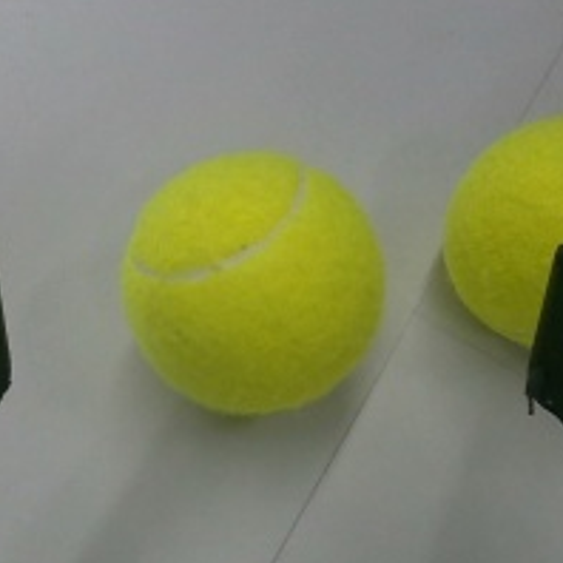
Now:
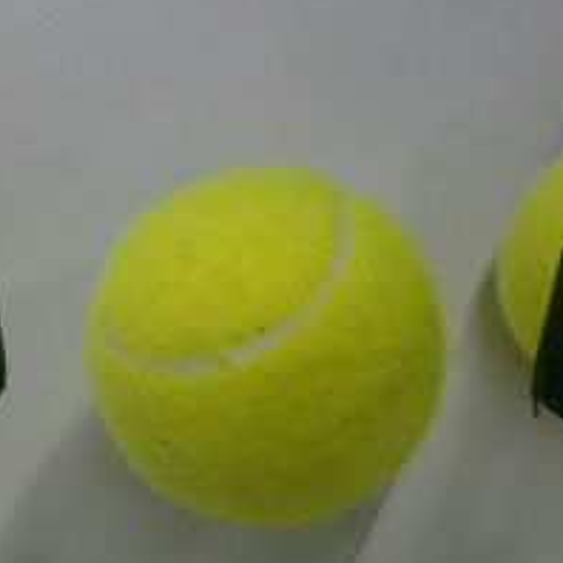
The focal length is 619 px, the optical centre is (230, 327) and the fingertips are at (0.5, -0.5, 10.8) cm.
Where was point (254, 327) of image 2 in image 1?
[238, 245]
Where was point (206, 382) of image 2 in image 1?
[206, 283]
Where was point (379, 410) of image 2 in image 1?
[327, 306]
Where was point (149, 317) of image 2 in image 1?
[167, 245]
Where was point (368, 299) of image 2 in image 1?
[317, 228]
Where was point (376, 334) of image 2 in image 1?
[323, 251]
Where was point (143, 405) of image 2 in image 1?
[164, 307]
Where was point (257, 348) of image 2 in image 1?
[240, 258]
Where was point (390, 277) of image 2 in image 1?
[335, 217]
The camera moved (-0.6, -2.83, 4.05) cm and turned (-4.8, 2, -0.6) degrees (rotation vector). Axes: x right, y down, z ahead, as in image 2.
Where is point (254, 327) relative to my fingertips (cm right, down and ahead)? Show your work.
In image 1: (238, 245)
Lens distortion: small
With the camera's turn undone = (238, 245) rotated by (4.8, -2, 0.6) degrees = (217, 191)
Disparity in y = 191 - 327 = -136 px
Pixels from centre = 191 - 327 = -136 px
Depth = (focal length * move down - pixels from centre * move ahead) / disparity = (619 * (-2.83) - (-136) * 4.05) / (-136) = (-1751.77 - (-550.8)) / (-136) = -1200.97 / (-136) = 8.8 cm
Right of the camera = (x - centre x) * depth / focal length = (254 - 230) * 8.8 / 619 = 0.3 cm
Down from the camera = (y - centre y) * depth / focal length = (327 - 327) * 8.8 / 619 = 0.0 cm
From the fingertips = (right, down, depth) - fingertips = (0.3, 0.0, 8.8) - (0.5, -0.5, 10.8) = (-0.2, 0.5, -2.0) cm
Would closing now pinch that exact spot? yes
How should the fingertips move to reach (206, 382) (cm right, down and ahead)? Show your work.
In image 1: (206, 283)
Lens distortion: small
With the camera's turn undone = (206, 283) rotated by (4.8, -2, 0.6) degrees = (185, 230)
Disparity in y = 230 - 382 = -152 px
Pixels from centre = 230 - 327 = -97 px
Depth = (focal length * move down - pixels from centre * move ahead) / disparity = (619 * (-2.83) - (-97) * 4.05) / (-152) = (-1751.77 - (-392.85)) / (-152) = -1358.92 / (-152) = 8.9 cm
Right of the camera = (x - centre x) * depth / focal length = (206 - 230) * 8.9 / 619 = -0.3 cm
Down from the camera = (y - centre y) * depth / focal length = (382 - 327) * 8.9 / 619 = 0.8 cm
From the fingertips = (right, down, depth) - fingertips = (-0.3, 0.8, 8.9) - (0.5, -0.5, 10.8) = (-0.8, 1.3, -1.9) cm
Would closing now pinch that exact spot? yes
